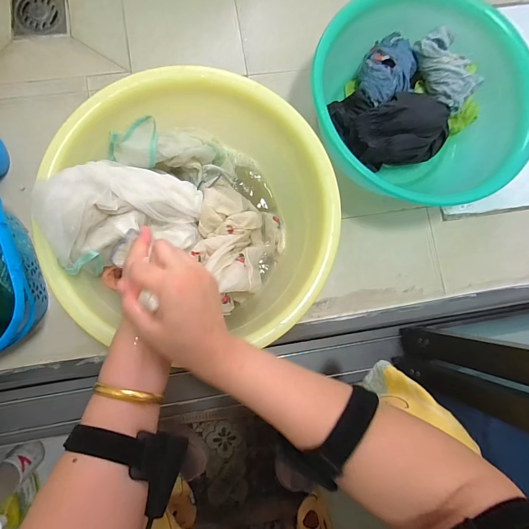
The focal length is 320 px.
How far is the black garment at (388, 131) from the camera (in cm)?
54.7
